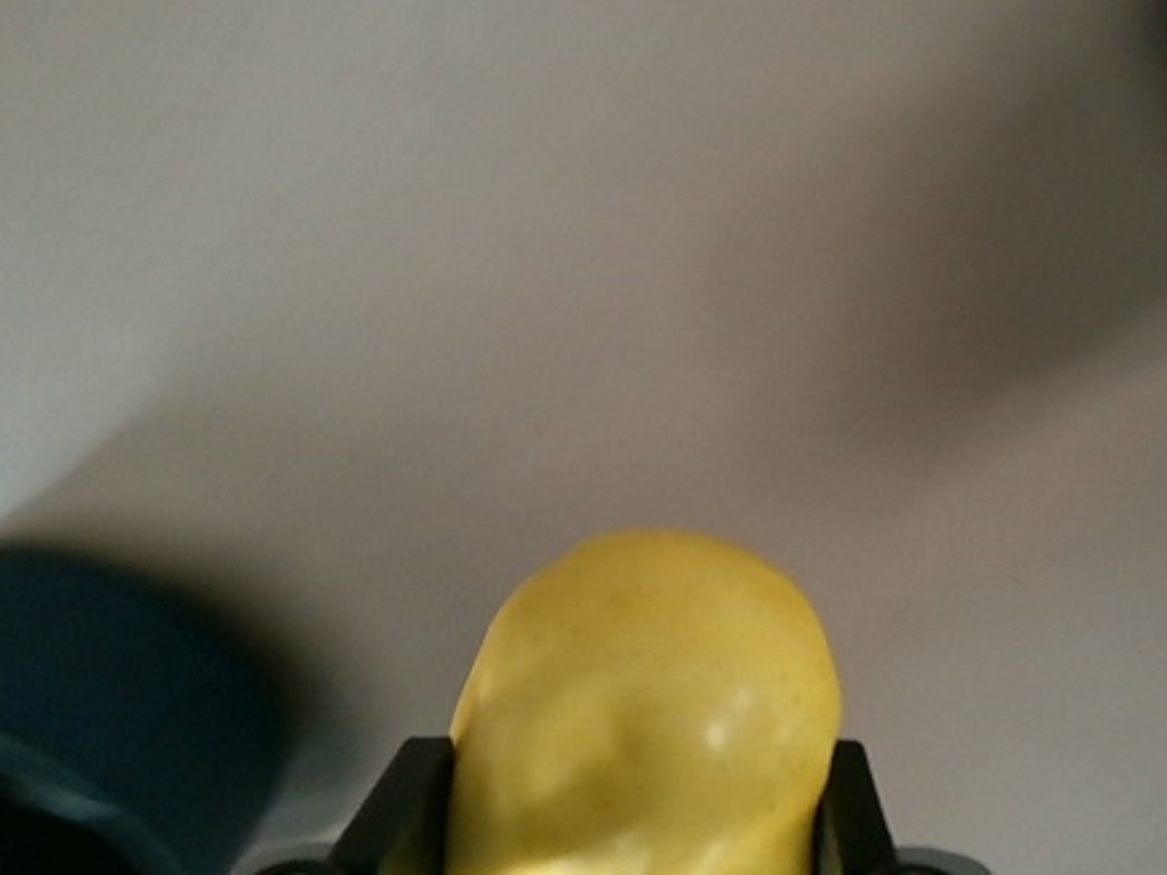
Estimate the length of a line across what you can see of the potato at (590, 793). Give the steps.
True size ≈ 4.9 cm
Edges: (453, 781), (814, 814)
Size in the image = √((814 - 453)² + (814 - 781)²) = 363 px
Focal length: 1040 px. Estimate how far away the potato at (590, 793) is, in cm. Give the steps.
Depth = focal length × true size / size in the image = 1040 × 4.9 / 363 = 14.0 cm
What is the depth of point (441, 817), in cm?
14.8
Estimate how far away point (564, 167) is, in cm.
28.1
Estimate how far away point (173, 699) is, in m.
0.364
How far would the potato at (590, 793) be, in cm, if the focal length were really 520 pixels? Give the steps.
Depth = focal length × true size / size in the image = 520 × 4.9 / 363 = 7.0 cm
